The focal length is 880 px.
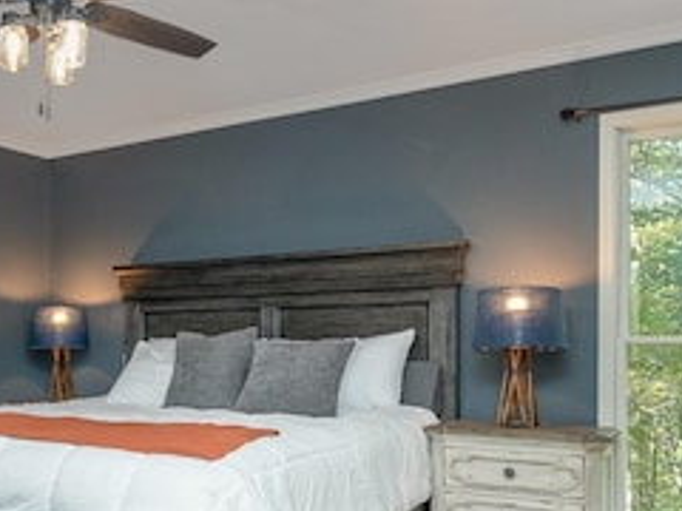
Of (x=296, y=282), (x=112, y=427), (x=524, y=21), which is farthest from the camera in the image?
(x=296, y=282)

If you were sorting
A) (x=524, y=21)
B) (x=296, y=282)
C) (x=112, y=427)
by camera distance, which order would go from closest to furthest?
(x=112, y=427) → (x=524, y=21) → (x=296, y=282)

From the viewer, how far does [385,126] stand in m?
4.87

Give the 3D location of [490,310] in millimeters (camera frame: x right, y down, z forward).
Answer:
(632, 264, 4146)

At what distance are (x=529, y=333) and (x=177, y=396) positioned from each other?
1704mm

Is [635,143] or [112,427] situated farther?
[635,143]

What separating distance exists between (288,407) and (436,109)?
5.69 ft

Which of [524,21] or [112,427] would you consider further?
[524,21]

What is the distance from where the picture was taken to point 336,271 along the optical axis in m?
4.78

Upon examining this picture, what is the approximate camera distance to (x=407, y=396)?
4.49 meters

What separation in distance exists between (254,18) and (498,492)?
2240mm

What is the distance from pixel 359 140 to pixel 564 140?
1.03 meters

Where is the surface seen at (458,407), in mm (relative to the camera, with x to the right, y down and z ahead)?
(553, 765, 4494)

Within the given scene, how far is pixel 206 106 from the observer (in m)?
5.08

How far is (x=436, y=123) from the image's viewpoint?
475cm

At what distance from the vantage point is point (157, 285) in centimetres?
526

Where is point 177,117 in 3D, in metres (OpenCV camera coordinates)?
(-1.00, -0.82, 5.29)

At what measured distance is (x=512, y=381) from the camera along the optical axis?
4176 millimetres

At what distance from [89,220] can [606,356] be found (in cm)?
323

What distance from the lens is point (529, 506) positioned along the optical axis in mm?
3786

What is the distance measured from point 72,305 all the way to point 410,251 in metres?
2.34

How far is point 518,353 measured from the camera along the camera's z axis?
4216 mm
